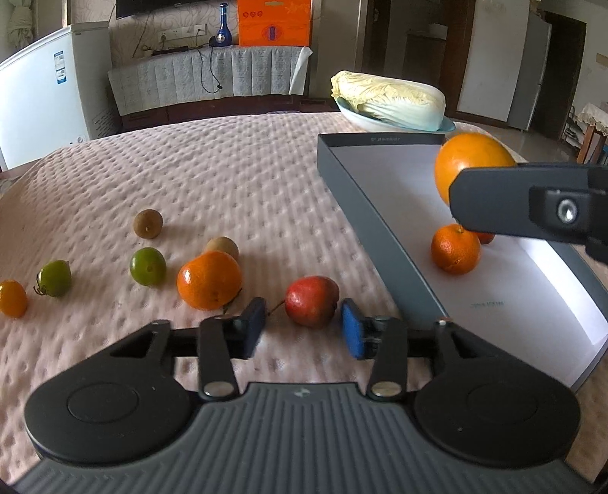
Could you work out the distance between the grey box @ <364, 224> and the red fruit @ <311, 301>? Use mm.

about 81 millimeters

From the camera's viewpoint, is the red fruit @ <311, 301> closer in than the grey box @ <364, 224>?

yes

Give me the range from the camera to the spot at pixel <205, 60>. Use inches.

about 50.9 inches

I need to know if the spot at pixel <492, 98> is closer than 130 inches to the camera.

yes

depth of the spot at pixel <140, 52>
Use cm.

about 143.3 centimeters

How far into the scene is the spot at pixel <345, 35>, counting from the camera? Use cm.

about 162.8 centimeters

